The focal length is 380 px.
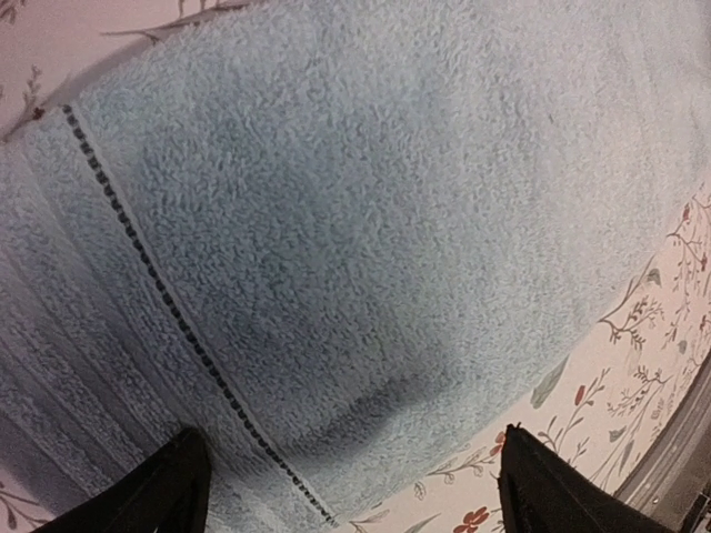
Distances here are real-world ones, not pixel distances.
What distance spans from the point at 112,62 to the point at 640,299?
259 millimetres

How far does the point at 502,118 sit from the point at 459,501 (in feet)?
0.511

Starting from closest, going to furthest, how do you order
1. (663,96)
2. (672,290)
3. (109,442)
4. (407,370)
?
(109,442), (407,370), (663,96), (672,290)

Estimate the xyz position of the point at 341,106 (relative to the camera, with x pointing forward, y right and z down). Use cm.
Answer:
(9.8, -0.3, -4.2)

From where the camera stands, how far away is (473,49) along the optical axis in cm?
10.7

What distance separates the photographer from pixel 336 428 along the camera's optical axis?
0.362ft

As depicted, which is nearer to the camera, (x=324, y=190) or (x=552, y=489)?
(x=552, y=489)

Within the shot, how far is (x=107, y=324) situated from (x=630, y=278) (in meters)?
0.229

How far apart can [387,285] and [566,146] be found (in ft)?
0.309

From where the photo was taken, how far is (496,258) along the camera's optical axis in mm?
126

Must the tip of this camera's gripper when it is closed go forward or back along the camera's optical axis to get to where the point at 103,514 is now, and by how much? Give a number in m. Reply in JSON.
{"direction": "back", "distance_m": 0.044}

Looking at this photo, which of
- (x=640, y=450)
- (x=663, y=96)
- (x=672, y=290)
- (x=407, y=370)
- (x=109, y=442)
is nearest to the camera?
(x=109, y=442)

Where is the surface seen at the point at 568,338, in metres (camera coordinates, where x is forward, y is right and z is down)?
(0.149, 0.097, 0.035)

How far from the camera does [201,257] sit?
91mm

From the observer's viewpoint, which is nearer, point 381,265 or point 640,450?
point 381,265

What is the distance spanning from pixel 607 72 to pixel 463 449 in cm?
18.1

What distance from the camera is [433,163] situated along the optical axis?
11.0 centimetres

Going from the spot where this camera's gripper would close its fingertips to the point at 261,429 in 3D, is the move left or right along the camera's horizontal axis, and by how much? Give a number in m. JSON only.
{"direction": "left", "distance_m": 0.027}

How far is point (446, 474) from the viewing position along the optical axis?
133 millimetres

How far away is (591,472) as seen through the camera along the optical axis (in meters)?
0.185

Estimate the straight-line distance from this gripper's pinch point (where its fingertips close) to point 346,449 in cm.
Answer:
2.2

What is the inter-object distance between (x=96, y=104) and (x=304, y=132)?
0.057 metres

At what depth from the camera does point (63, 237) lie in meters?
0.077

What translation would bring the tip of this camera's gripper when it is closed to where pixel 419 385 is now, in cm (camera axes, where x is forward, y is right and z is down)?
(2.7, 2.2, -1.0)

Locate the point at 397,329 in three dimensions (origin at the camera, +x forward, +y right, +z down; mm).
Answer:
(115, 14, 21)

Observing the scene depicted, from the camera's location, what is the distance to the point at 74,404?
0.082 meters

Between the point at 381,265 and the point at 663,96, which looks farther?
the point at 663,96
